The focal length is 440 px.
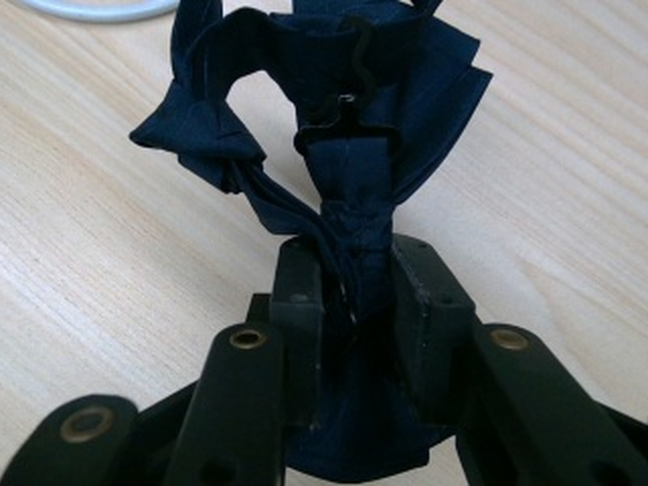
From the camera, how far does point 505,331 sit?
7.5cm

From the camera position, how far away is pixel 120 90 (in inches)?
6.66

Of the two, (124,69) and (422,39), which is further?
(124,69)

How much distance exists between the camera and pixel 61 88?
0.551ft

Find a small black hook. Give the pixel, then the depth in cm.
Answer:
(345, 110), 9.3 cm

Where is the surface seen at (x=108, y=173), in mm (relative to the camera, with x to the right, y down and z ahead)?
(-82, -27, 165)

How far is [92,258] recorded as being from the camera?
160 mm

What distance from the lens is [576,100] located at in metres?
0.180

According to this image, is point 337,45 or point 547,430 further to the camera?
point 337,45

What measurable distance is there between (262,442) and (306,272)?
0.130 ft

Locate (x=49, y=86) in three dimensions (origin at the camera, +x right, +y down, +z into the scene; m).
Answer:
(-0.107, -0.061, 0.168)

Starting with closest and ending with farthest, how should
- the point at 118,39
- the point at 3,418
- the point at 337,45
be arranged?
the point at 337,45
the point at 3,418
the point at 118,39

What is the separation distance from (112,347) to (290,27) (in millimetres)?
126

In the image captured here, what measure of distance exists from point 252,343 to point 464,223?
4.76 inches

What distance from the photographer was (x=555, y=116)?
0.587 feet

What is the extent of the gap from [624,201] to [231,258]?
155 mm

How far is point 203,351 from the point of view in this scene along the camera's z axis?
0.158m

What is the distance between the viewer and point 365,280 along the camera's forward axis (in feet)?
0.300
